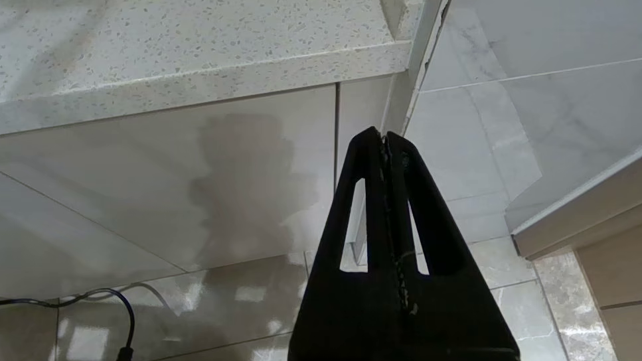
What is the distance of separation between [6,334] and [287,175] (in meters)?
1.01

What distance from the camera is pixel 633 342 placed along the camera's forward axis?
939 millimetres

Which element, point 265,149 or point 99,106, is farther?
point 265,149

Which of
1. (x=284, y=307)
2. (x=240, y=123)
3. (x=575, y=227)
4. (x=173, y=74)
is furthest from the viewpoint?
(x=284, y=307)

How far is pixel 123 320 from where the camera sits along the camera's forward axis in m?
1.14

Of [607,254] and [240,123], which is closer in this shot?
[240,123]

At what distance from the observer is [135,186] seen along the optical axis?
0.55 m

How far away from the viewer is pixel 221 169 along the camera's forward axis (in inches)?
21.40

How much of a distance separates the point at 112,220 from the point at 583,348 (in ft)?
3.47

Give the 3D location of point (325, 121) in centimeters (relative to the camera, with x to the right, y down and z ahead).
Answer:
(0.5, -6.4, 46.3)

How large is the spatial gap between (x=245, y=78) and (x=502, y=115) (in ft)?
0.93

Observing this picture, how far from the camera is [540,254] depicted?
1048 millimetres

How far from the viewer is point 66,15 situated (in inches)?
13.33

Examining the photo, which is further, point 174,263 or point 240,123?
point 174,263

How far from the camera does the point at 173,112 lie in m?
0.38

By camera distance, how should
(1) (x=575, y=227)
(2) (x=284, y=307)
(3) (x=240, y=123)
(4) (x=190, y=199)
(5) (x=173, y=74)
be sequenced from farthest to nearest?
(2) (x=284, y=307), (1) (x=575, y=227), (4) (x=190, y=199), (3) (x=240, y=123), (5) (x=173, y=74)

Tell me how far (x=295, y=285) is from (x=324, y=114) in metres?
0.77

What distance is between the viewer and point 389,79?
400 mm

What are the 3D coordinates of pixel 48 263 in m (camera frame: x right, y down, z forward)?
(-0.506, 0.153, 0.822)

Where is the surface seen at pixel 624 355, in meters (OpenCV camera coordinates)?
(0.711, 0.410, 0.980)

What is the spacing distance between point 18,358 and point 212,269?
1.685 ft

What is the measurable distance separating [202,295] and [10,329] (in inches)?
19.38

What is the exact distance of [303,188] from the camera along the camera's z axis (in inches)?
26.12
